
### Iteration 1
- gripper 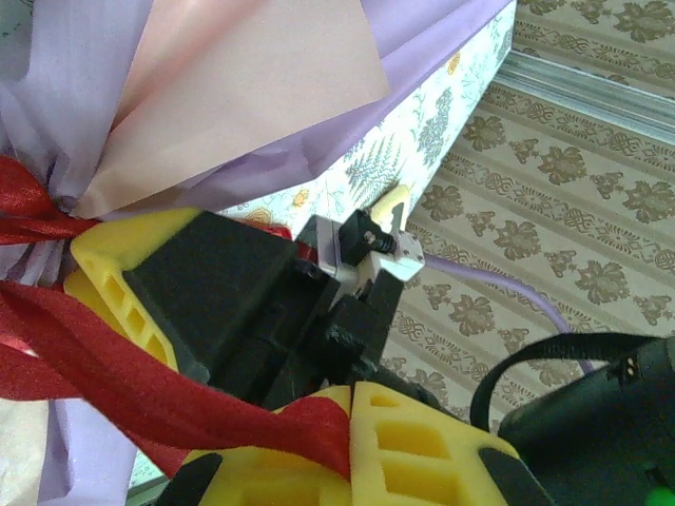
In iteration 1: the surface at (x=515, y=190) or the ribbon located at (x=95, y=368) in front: the ribbon located at (x=95, y=368)
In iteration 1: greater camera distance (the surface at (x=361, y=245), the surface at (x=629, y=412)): the surface at (x=361, y=245)

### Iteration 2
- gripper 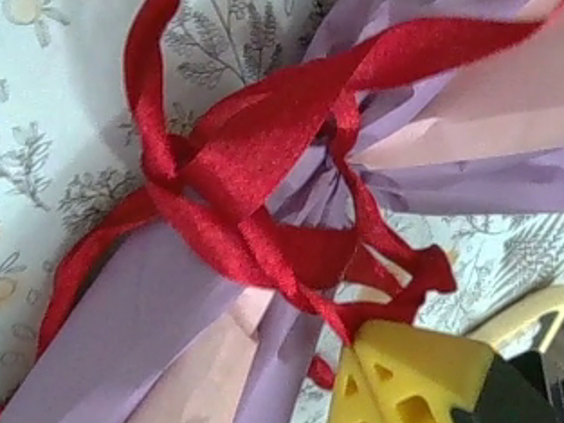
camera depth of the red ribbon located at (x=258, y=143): 0.162 m
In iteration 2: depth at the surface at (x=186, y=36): 0.198 m
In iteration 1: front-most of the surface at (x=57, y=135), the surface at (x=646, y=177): the surface at (x=57, y=135)
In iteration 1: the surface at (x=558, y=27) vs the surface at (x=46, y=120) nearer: the surface at (x=46, y=120)
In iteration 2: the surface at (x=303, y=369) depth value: 0.221 m
